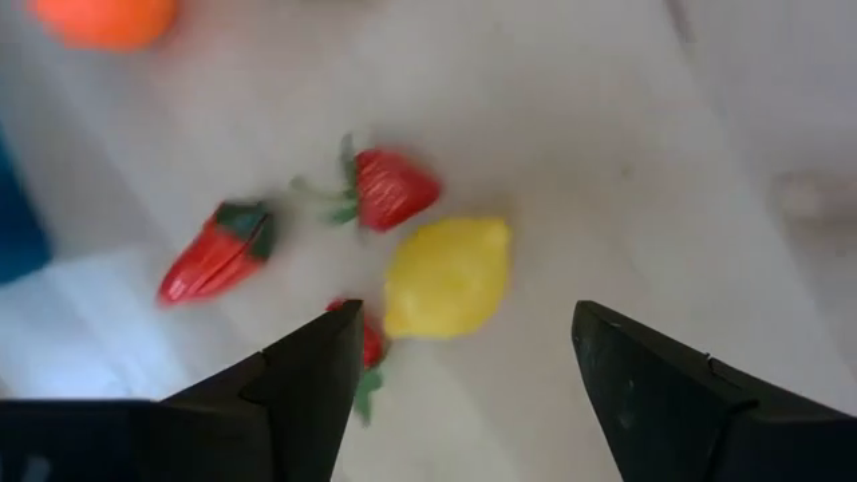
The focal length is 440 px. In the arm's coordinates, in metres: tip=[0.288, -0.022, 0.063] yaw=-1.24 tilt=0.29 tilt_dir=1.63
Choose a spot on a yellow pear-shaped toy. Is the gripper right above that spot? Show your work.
Yellow pear-shaped toy: at (447, 272)
Where the gripper would land: (496, 268)
Offset right in the image ≈ -0.016 m
Offset up in the image ≈ -0.001 m
Image right, in the arm's axes = (cos(yaw), sin(yaw)) = (cos(-1.24), sin(-1.24)) = (0.325, -0.946)
Image up, in the arm's axes = (-sin(yaw), cos(yaw)) = (0.946, 0.325)
Move = offset right · image right + offset up · image up = -0.016 · (0.325, -0.946) + (-0.001) · (0.946, 0.325) = (-0.006, 0.015) m
New position = tip + move = (0.288, -0.022) + (-0.006, 0.015) = (0.282, -0.007) m
Distance to move = √((-0.006)² + 0.015²) = 0.016 m
Lined up (within 0.02 m)? 0.016 < 0.02, so yes
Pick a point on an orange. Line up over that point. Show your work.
Orange: at (97, 24)
Where the gripper would land: (496, 268)
Offset right in the image ≈ -0.145 m
Offset up in the image ≈ 0.084 m
Image right, in the arm's axes = (cos(yaw), sin(yaw)) = (cos(-1.24), sin(-1.24)) = (0.325, -0.946)
Image up, in the arm's axes = (-sin(yaw), cos(yaw)) = (0.946, 0.325)
Move = offset right · image right + offset up · image up = -0.145 · (0.325, -0.946) + 0.084 · (0.946, 0.325) = (0.032, 0.164) m
New position = tip + move = (0.288, -0.022) + (0.032, 0.164) = (0.320, 0.142) m
Distance to move = √(0.032² + 0.164²) = 0.167 m
Already lined up (within 0.02 m)? 0.167 ≥ 0.02, so no
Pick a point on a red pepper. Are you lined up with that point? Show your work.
Red pepper: at (228, 253)
Where the gripper would land: (496, 268)
Offset right in the image ≈ -0.110 m
Offset up in the image ≈ -0.002 m
Image right, in the arm's axes = (cos(yaw), sin(yaw)) = (cos(-1.24), sin(-1.24)) = (0.325, -0.946)
Image up, in the arm's axes = (-sin(yaw), cos(yaw)) = (0.946, 0.325)
Move = offset right · image right + offset up · image up = -0.110 · (0.325, -0.946) + (-0.002) · (0.946, 0.325) = (-0.038, 0.103) m
New position = tip + move = (0.288, -0.022) + (-0.038, 0.103) = (0.250, 0.081) m
Distance to move = √((-0.038)² + 0.103²) = 0.110 m
Lined up (within 0.02 m)? 0.110 ≥ 0.02, so no
